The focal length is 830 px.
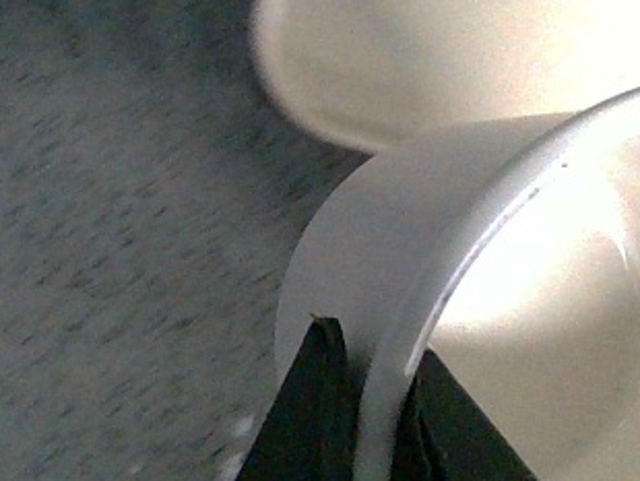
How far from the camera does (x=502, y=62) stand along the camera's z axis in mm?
244

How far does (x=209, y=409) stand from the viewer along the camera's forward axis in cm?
22.4

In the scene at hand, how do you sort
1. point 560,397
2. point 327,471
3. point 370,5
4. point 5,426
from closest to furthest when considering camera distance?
point 327,471, point 560,397, point 5,426, point 370,5

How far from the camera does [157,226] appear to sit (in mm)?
225

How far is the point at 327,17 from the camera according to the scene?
23.6 cm

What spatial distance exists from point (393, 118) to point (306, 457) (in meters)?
0.170

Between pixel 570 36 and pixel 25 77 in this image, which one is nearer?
pixel 25 77

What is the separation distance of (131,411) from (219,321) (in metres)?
0.033

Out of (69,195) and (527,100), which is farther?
(527,100)

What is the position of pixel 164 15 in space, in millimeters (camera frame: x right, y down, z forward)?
(-45, -64, 230)

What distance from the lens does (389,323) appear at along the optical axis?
8.5 cm

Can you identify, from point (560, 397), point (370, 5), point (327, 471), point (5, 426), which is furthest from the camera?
point (370, 5)

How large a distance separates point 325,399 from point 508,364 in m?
0.104

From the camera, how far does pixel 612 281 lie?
18.0 cm

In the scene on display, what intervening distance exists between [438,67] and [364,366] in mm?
167

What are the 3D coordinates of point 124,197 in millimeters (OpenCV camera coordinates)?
(-54, -12, 224)

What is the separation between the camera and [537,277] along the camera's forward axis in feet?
0.594

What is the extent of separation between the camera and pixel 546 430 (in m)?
0.178

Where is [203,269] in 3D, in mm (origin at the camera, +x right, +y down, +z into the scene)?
(-32, 8, 227)

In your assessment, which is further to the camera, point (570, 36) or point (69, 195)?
point (570, 36)

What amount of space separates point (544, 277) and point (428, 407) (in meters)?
0.104

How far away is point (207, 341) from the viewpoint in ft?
0.740

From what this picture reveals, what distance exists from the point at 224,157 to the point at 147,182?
2.2 centimetres
